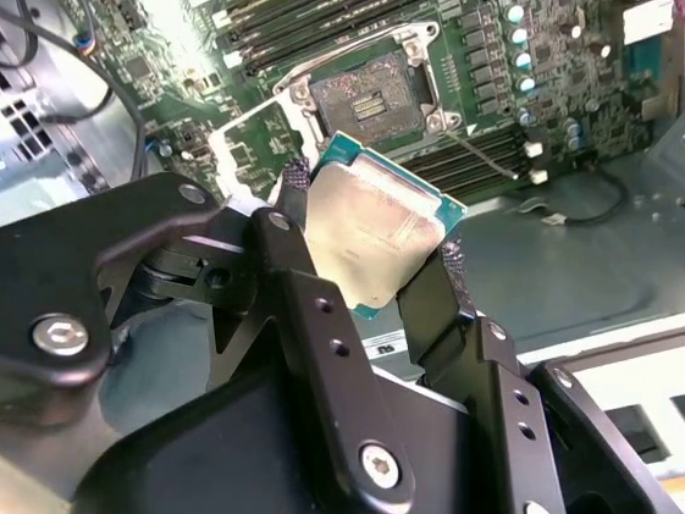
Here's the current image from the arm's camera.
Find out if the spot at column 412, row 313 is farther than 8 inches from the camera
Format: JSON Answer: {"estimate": false}
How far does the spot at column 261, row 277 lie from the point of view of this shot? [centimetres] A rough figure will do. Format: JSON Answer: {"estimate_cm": 10}
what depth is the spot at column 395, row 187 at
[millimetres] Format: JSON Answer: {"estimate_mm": 140}
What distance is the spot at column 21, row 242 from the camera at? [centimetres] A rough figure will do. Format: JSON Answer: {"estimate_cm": 7}
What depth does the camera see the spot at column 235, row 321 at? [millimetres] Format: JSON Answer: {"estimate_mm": 108}
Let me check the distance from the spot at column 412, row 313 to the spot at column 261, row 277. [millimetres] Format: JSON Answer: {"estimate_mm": 63}
